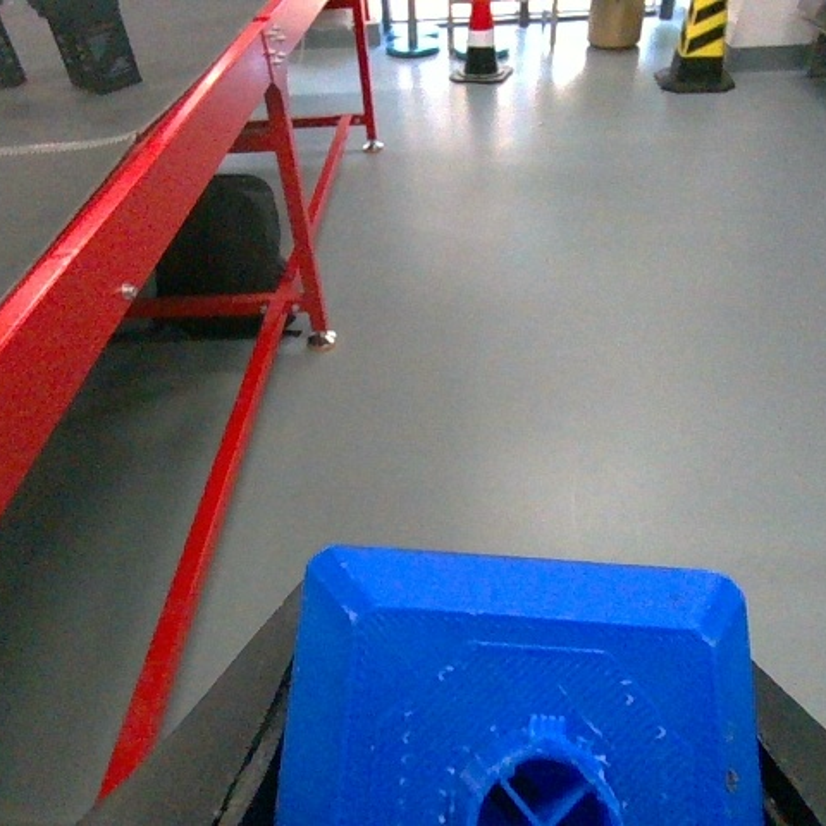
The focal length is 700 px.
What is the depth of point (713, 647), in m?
0.06
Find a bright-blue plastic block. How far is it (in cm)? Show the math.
Pixel: (474, 689)
Edges: (293, 686), (751, 686)
Apparent size = 751 - 293 = 458 px
Physical size: about 4.4 cm
Distance = focal length * physical size / apparent size = 700 * 4.4 / 458 = 6.7 cm
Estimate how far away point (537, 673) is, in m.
0.06
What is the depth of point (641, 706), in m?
0.06
